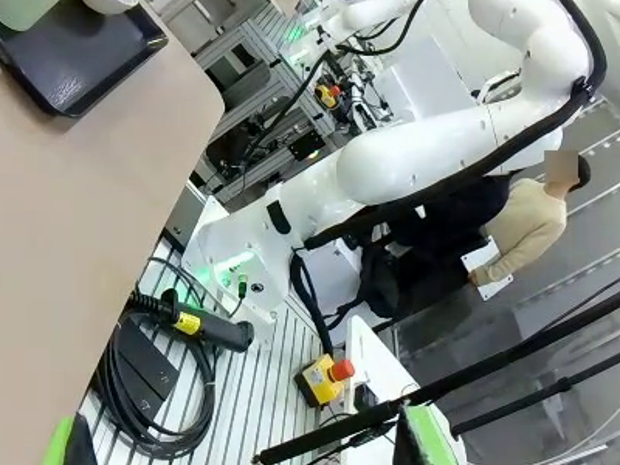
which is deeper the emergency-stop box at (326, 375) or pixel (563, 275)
pixel (563, 275)
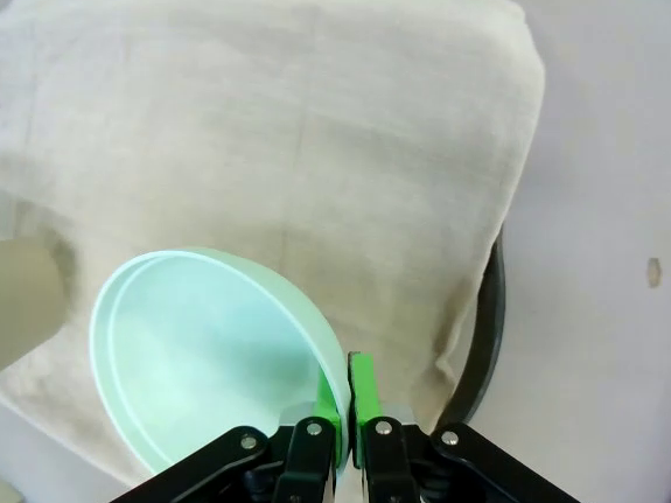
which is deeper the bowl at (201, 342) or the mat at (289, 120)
mat
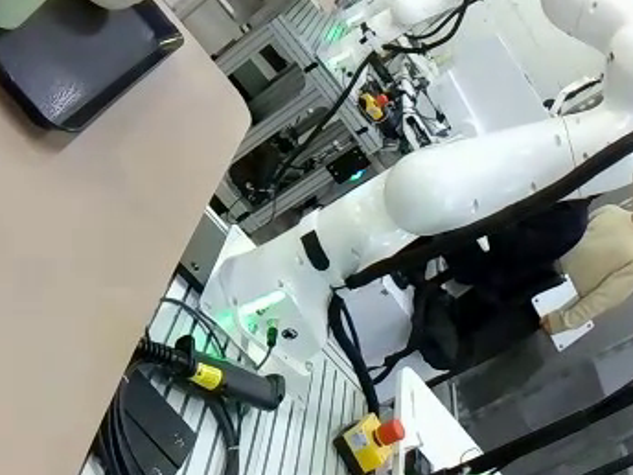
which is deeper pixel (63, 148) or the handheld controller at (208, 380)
handheld controller at (208, 380)
